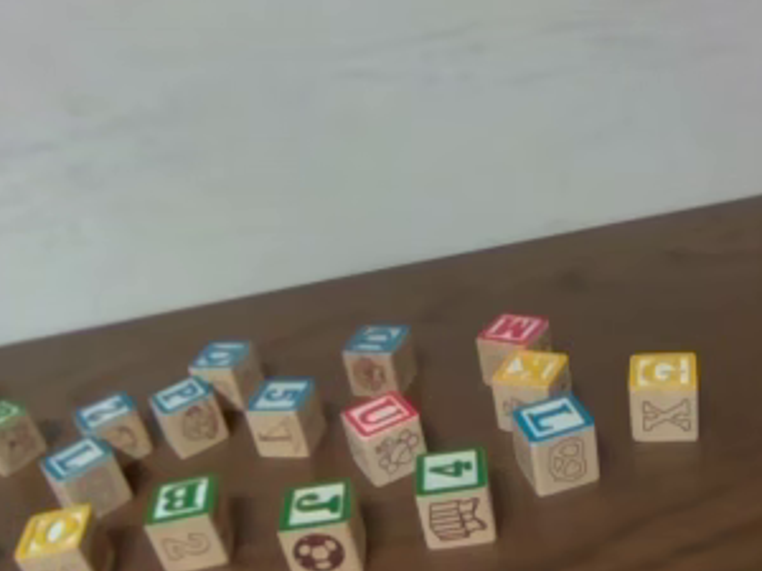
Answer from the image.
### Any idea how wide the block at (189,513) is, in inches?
My estimate is 1.3 in.

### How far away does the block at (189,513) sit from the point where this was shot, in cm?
About 36.0 cm from the camera.

